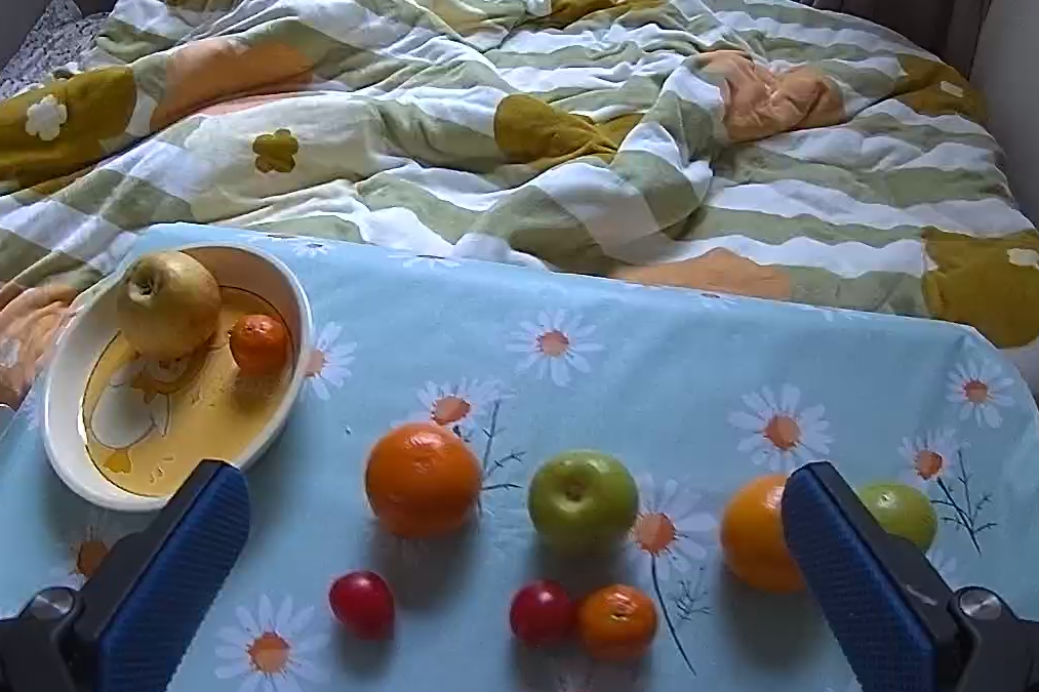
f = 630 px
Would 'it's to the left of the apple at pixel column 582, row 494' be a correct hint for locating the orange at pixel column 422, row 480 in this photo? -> yes
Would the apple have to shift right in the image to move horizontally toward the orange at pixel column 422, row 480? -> no
